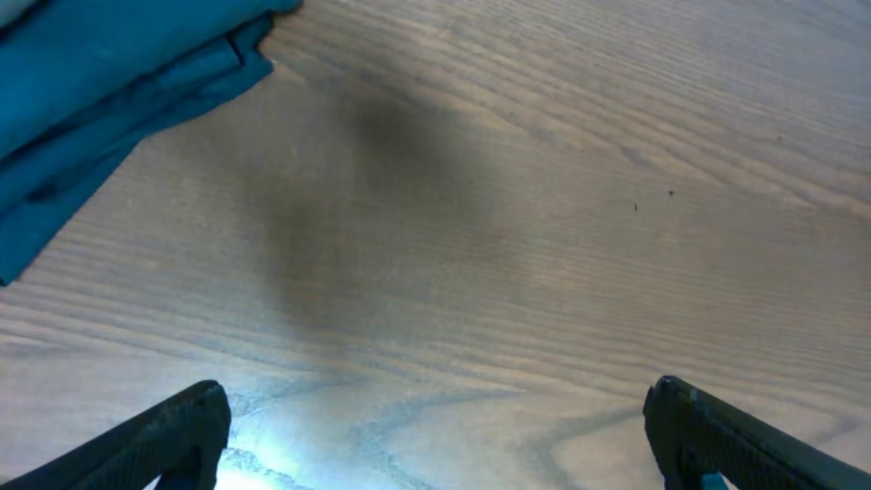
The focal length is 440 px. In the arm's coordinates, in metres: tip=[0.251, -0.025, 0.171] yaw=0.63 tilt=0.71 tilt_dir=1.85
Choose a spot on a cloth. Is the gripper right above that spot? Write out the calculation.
Cloth: pixel (119, 67)
Going straight down, the gripper lands at: (349, 360)
Gap right in the image ≈ -0.121 m
Gap up in the image ≈ 0.139 m
Image right, in the arm's axes = (cos(yaw), sin(yaw)) = (cos(0.63), sin(0.63)) = (0.808, 0.589)
Image up, in the arm's axes = (-sin(yaw), cos(yaw)) = (-0.589, 0.808)
Move = gap right × image right + gap up × image up = -0.121 × (0.808, 0.589) + 0.139 × (-0.589, 0.808) = (-0.180, 0.041) m
Goal = tip + move = (0.251, -0.025) + (-0.180, 0.041) = (0.071, 0.016) m
Length of the move = √((-0.180)² + 0.041²) = 0.185 m
Lined up (within 0.02 m)? 0.185 ≥ 0.02, so no
